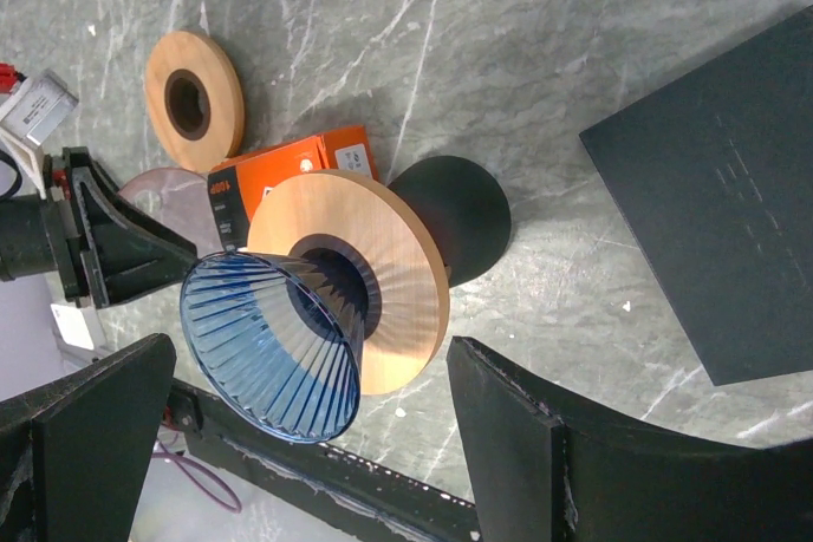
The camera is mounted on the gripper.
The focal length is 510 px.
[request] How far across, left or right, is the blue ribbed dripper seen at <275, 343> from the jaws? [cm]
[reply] 2.3 centimetres to the left.
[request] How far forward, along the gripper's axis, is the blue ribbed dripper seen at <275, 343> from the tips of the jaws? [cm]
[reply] ~6.4 centimetres.
